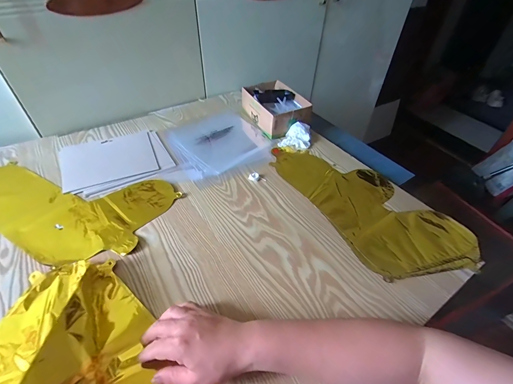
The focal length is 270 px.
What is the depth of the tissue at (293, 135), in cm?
68.7
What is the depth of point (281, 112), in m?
0.720
